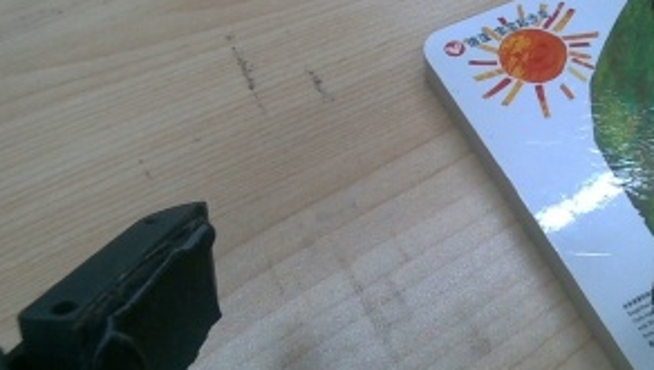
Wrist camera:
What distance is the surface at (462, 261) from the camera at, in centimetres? Approximately 13.4 cm.
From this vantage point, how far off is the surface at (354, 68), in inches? Approximately 6.9 in.
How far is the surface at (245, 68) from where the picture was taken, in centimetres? Approximately 18.1 cm.
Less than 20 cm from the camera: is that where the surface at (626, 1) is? Yes.
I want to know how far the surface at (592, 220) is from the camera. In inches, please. Approximately 4.9 in.
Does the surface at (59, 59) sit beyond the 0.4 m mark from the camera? No.
